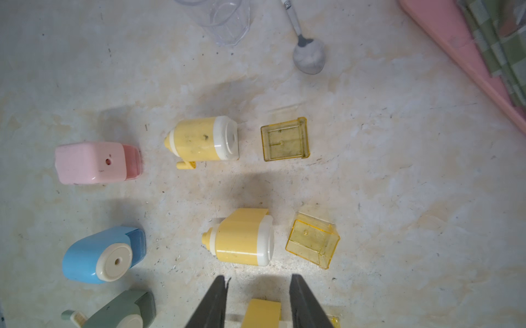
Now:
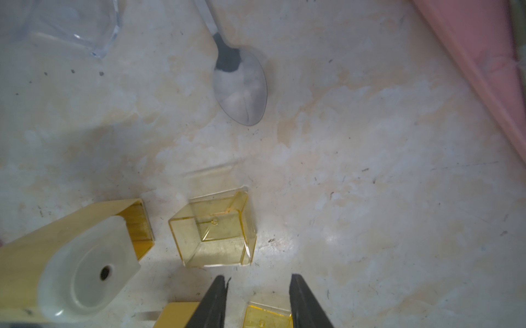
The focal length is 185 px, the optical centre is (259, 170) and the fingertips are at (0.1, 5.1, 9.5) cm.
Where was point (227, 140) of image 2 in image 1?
[296, 90]
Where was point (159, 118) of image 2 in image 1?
[258, 77]
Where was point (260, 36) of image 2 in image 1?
[322, 32]
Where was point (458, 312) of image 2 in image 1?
[468, 230]
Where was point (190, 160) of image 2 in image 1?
[272, 102]
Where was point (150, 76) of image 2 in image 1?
[258, 54]
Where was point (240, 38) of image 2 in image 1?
[310, 34]
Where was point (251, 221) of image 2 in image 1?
[306, 143]
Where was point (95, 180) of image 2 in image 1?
[211, 115]
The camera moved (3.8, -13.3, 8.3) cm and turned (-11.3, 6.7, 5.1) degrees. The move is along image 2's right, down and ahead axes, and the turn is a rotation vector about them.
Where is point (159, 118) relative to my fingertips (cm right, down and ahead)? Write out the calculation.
Same point in image 1: (258, 77)
Lens distortion: small, but non-square pixels can throw off triangulation
Depth ≈ 15.0 cm
Right of the camera ≈ -8.2 cm
Down from the camera ≈ -4.0 cm
From the fingertips = (right, down, depth) - fingertips = (-8.2, -4.0, 15.0) - (0.1, 5.1, 9.5) = (-8.3, -9.1, 5.5) cm
Between the fingers? no
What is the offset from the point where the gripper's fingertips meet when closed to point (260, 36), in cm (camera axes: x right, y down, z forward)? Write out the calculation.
Same point in image 1: (322, 32)
Lens distortion: small, but non-square pixels can throw off triangulation
Depth ≈ 12.9 cm
Right of the camera ≈ 0.0 cm
Down from the camera ≈ -8.8 cm
From the fingertips = (right, down, depth) - fingertips = (0.0, -8.8, 12.9) - (0.1, 5.1, 9.5) = (-0.1, -13.9, 3.4) cm
Between the fingers? no
